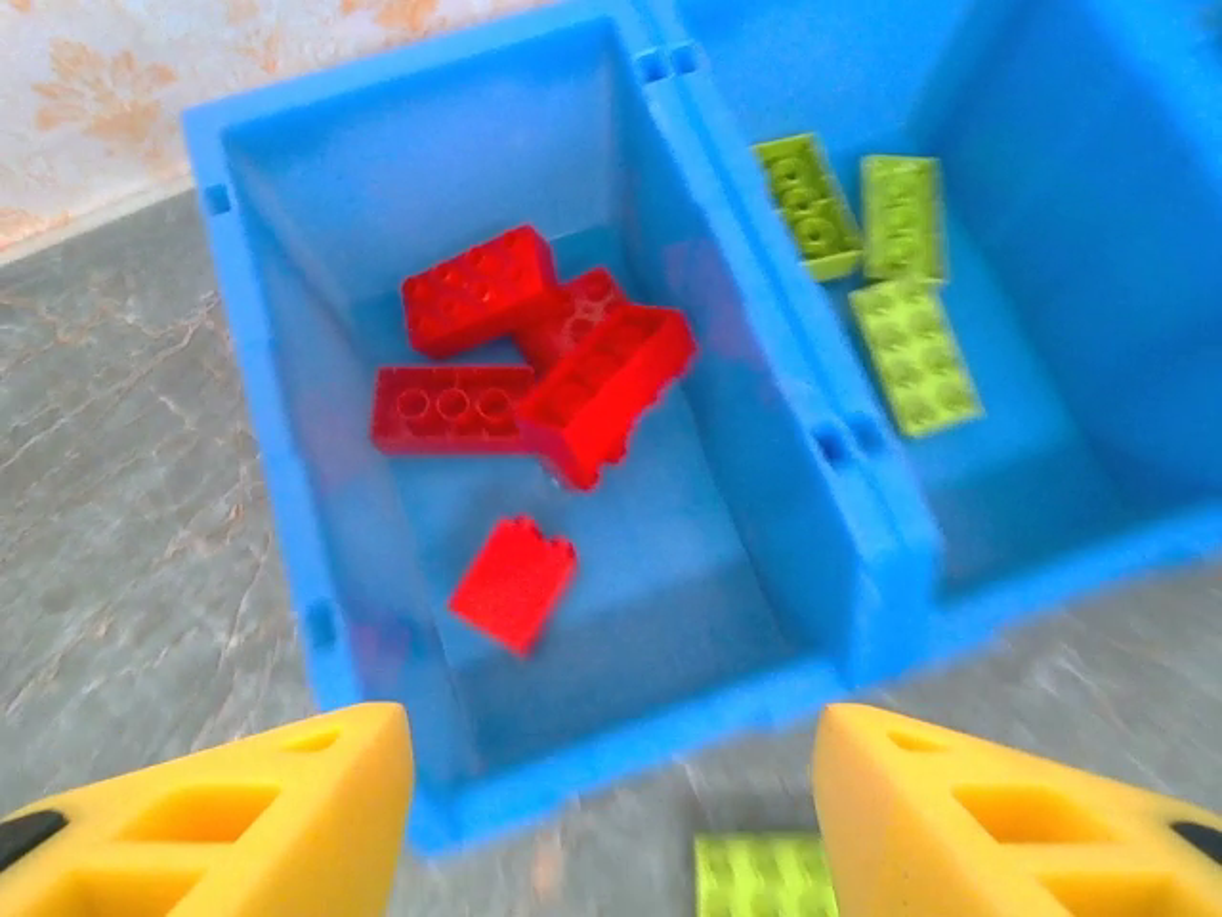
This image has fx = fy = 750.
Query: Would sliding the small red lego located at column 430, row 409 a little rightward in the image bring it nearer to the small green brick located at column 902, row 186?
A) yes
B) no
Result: A
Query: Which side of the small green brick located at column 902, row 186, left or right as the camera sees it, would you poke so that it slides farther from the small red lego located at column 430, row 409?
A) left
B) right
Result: A
